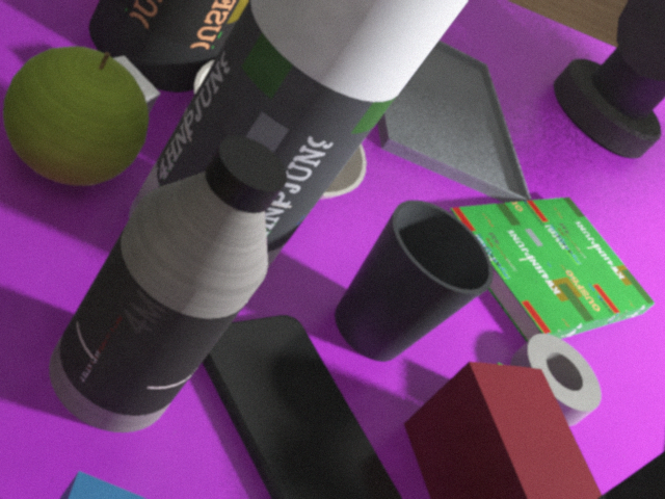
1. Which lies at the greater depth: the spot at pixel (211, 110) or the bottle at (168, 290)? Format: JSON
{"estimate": "spot at pixel (211, 110)"}
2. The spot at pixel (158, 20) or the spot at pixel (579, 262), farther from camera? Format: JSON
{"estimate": "spot at pixel (579, 262)"}
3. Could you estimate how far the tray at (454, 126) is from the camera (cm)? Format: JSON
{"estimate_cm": 82.7}
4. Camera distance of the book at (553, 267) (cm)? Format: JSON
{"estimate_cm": 72.5}
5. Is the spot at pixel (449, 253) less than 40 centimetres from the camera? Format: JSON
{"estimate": false}
